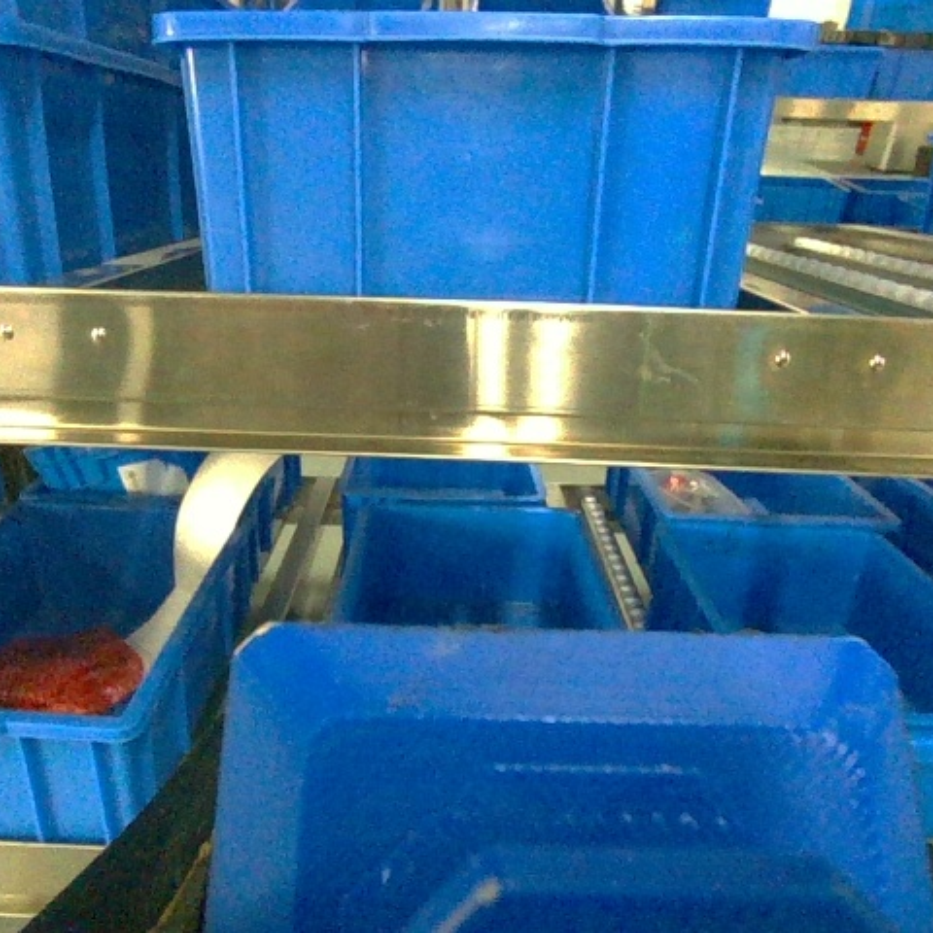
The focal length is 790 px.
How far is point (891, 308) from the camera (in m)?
0.731
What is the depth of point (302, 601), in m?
1.243
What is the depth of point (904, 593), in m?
1.046
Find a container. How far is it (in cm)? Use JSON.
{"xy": [391, 175], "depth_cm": 44.0}
